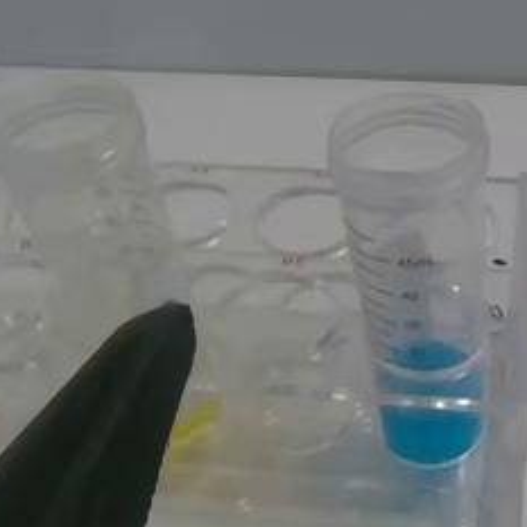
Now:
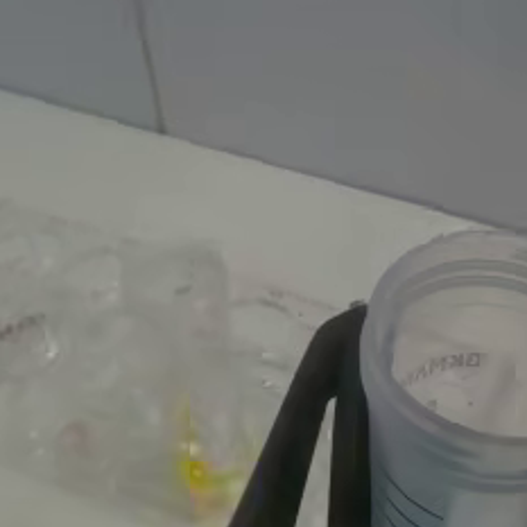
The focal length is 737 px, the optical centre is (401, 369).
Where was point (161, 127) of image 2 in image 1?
out of view
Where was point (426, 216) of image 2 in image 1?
[335, 84]
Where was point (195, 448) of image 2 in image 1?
hidden
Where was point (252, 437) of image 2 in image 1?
[225, 348]
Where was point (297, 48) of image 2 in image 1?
out of view
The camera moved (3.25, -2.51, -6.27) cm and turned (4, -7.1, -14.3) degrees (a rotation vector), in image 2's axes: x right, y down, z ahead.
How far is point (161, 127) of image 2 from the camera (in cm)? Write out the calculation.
Match in image 1: out of view, so can't triangulate
Depth ≈ 49.6 cm
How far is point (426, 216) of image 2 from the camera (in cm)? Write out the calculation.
Match in image 1: (335, 84)
Lens distortion: small
Corrected for the turn = (335, 84) rotated by (-4, 7.1, 14.3) degrees = (491, 145)
Disparity in y = 145 − 216 = -71 px
Pixels from centre = 145 − 369 = -224 px
Depth = (focal length × move down − pixels from centre × move ahead) / disparity = (737 × (-2.51) − (-224) × (-6.27)) / (-71) = (-1849.87 − 1404.48) / (-71) = -3254.35 / (-71) = 45.8 cm
